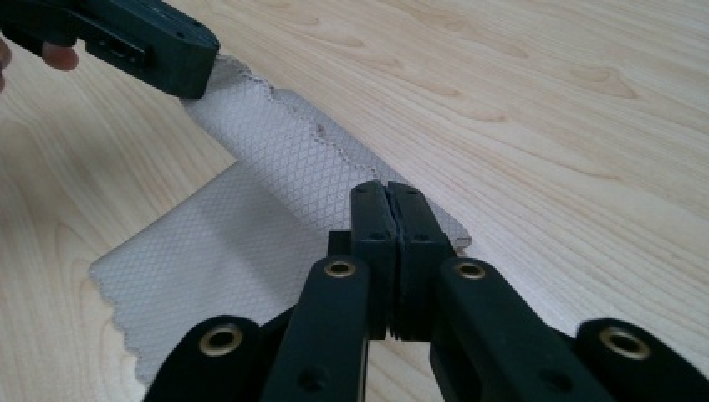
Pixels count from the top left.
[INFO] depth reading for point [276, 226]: 18.8 cm.
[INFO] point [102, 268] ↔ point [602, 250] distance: 23.6 cm.
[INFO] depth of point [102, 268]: 17.7 cm.
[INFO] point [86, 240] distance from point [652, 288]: 27.6 cm.
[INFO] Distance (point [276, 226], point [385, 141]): 7.9 cm.
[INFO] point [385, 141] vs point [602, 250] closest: Point [602, 250].
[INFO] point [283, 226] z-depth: 18.8 cm.
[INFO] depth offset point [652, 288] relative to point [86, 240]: -4.7 cm.
